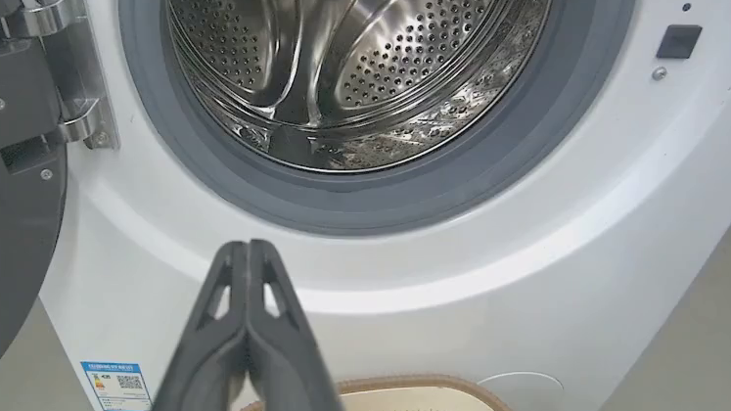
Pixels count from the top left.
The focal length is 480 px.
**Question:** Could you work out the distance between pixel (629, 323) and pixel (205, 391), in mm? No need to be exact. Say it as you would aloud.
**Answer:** five hundred twenty-two millimetres

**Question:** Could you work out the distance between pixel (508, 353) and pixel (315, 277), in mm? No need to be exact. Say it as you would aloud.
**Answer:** two hundred sixteen millimetres

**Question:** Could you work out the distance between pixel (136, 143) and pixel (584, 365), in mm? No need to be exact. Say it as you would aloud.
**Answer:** four hundred ninety-five millimetres

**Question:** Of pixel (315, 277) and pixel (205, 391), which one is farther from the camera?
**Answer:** pixel (315, 277)

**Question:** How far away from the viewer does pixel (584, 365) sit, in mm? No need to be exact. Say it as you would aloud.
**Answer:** five hundred forty-one millimetres

